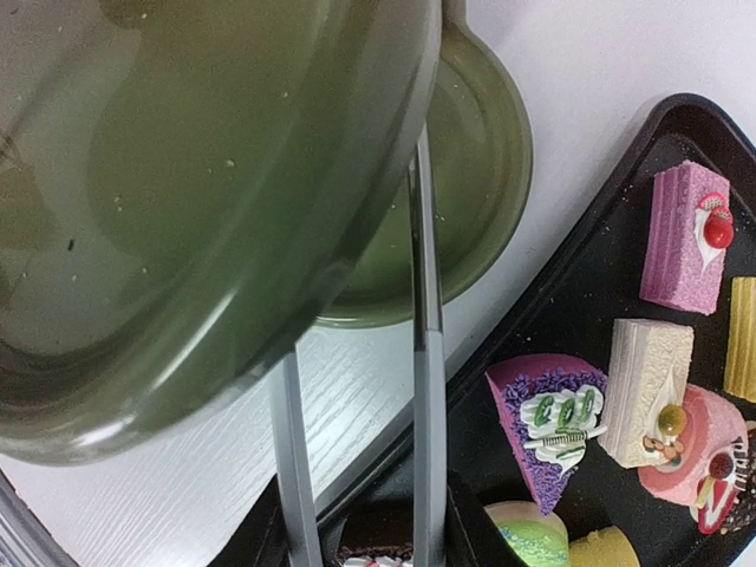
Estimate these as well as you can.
<question>Would a 20 cm advance of the gripper push its fingertips past the spot where they're even with the black rectangular tray near (586, 288)? (yes/no)</question>
<answer>Yes</answer>
<question>Judging by the camera view, is the pink cake near (691, 235) farther away than 10 cm from the gripper's fingertips, straight-line? (yes/no)</question>
<answer>Yes</answer>
<question>In the wrist camera's frame, what's the left/right, up/down and forward/back translation from the pink cake near (691, 235) to the yellow cake near (605, 548)? Roughly is fine.</question>
<answer>2 cm left; 16 cm down; 2 cm forward</answer>
<question>Would translating the gripper in the image's +x direction increase its horizontal distance from the black rectangular tray near (586, 288)? (yes/no)</question>
<answer>No</answer>
<question>Toward the yellow cake near (605, 548), does the black rectangular tray near (586, 288) need to move up or down in the image?</question>
<answer>Down</answer>
